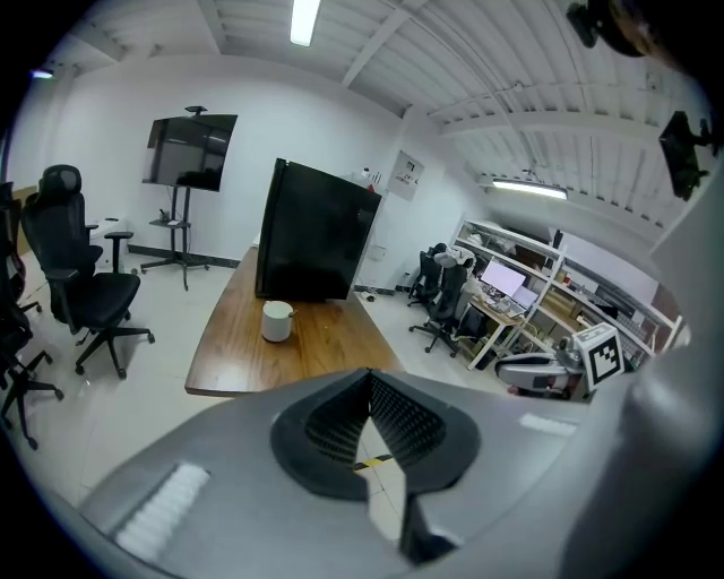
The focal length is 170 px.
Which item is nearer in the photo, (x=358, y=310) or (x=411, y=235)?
(x=358, y=310)

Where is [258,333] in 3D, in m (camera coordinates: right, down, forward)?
(-0.312, 0.135, 0.449)

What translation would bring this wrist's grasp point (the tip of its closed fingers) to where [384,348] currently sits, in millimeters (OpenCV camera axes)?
(63, 166, 477)

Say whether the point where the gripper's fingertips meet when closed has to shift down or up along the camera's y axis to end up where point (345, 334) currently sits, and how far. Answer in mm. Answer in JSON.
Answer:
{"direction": "down", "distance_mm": 113}

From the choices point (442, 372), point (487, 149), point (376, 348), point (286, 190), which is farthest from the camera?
point (487, 149)

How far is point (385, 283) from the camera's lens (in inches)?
112.50

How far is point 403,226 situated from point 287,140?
6.320ft

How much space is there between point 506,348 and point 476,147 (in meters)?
3.270

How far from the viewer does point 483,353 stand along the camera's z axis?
1.662 m

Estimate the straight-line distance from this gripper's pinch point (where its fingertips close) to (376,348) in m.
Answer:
0.492

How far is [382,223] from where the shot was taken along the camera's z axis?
231.5 cm

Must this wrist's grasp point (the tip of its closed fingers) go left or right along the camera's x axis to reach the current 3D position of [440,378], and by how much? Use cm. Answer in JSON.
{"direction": "right", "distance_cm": 76.9}

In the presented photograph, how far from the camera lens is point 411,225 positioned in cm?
254.5

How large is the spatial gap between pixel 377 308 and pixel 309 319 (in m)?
1.896

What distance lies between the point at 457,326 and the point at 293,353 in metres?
1.825

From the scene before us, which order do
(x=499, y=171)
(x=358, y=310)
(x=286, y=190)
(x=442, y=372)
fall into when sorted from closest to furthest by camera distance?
(x=286, y=190)
(x=358, y=310)
(x=442, y=372)
(x=499, y=171)

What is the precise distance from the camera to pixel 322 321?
2.000ft

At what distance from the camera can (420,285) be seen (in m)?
2.792

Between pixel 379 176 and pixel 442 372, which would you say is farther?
pixel 379 176

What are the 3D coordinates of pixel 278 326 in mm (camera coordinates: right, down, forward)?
(-227, 103, 420)

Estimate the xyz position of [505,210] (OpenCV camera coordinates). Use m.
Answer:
(3.201, -1.749, 3.032)

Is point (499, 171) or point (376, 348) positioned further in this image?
point (499, 171)

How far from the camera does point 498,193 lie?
2.956 metres

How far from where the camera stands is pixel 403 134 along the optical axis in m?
1.809

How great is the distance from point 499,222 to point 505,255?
96.8 centimetres

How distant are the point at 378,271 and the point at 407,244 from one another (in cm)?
66.6

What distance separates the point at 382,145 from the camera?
6.114ft
